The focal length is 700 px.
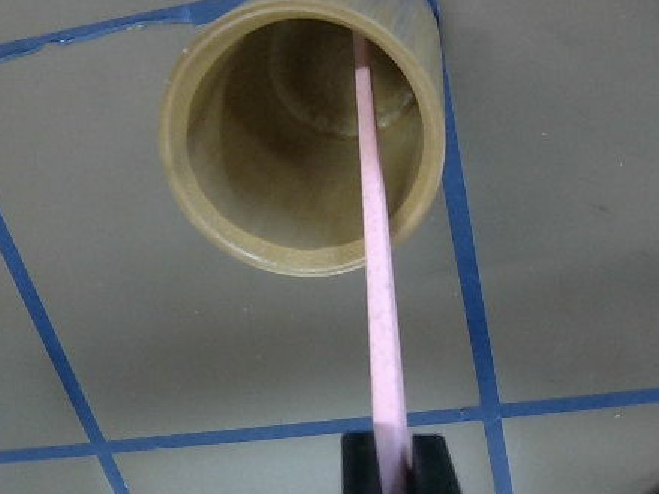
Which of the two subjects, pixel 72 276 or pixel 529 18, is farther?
pixel 72 276

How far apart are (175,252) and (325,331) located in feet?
0.293

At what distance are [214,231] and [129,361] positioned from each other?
0.716 ft

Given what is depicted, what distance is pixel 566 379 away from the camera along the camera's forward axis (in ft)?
1.210

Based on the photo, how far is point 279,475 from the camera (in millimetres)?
427

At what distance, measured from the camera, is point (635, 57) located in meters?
0.290

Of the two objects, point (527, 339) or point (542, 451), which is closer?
point (527, 339)

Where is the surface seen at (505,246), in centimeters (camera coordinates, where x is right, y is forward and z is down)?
(8.6, 33.8, 0.0)

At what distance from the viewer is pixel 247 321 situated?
0.378 m

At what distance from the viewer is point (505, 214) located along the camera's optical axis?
0.331 meters

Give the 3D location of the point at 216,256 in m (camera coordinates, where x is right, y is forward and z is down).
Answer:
(-0.058, 0.362, 0.005)

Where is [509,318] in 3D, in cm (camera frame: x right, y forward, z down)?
(9.2, 35.6, 3.6)

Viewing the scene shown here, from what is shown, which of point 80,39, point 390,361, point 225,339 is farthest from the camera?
point 225,339

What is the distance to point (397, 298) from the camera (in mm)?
359

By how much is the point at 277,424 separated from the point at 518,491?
146 millimetres

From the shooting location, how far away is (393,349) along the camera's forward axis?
0.169m

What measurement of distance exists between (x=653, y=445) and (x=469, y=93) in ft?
0.736

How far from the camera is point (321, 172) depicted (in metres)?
0.270

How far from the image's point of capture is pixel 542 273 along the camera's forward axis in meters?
0.342

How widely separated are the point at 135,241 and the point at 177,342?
6.4 cm

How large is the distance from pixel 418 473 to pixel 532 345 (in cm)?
24.0

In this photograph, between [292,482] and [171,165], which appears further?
[292,482]

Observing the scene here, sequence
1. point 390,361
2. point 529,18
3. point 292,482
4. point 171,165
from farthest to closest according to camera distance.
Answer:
1. point 292,482
2. point 529,18
3. point 171,165
4. point 390,361
